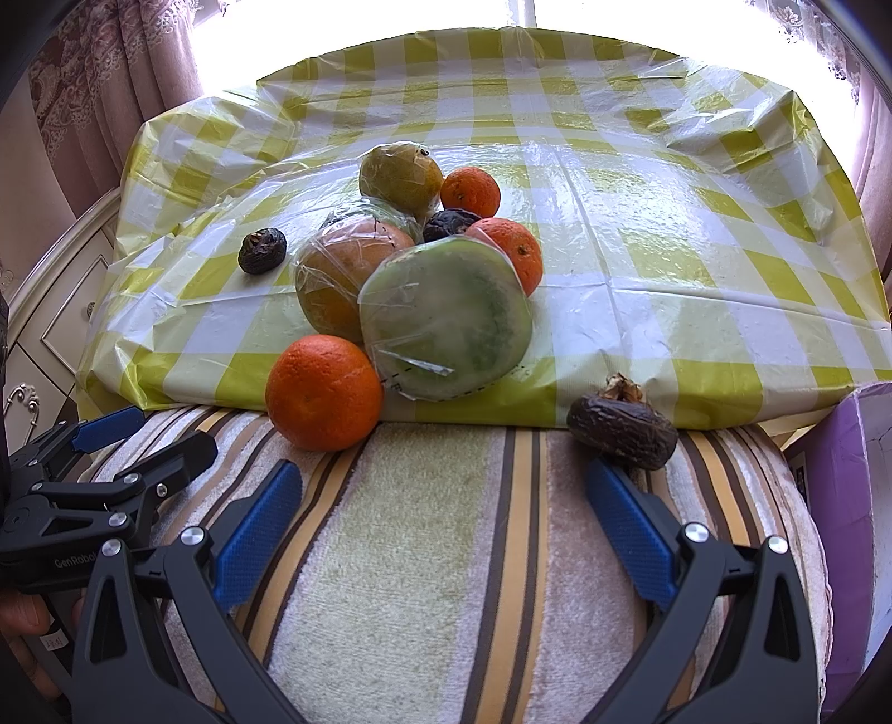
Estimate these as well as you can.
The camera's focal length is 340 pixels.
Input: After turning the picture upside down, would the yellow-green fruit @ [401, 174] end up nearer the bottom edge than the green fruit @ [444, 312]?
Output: yes
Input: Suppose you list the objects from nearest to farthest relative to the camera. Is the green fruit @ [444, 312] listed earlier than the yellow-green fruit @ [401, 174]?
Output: yes
